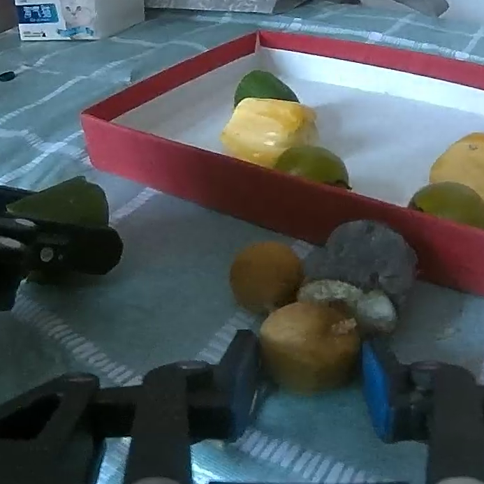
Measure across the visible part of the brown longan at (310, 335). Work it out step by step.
Physical span ≈ 2.6 cm
Opposite edges: (304, 301), (320, 391)
Span in pixels = √((320 − 304)² + (391 − 301)²) = 91 px
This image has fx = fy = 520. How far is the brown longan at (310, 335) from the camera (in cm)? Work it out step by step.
Distance from the camera = focal length × physical span ÷ span in pixels = 520 × 2.6 ÷ 91 = 14.9 cm
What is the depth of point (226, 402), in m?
0.089
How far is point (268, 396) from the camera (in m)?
0.149
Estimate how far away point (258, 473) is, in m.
0.135
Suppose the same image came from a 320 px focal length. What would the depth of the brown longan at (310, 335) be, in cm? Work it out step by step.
Distance from the camera = focal length × physical span ÷ span in pixels = 320 × 2.6 ÷ 91 = 9.1 cm
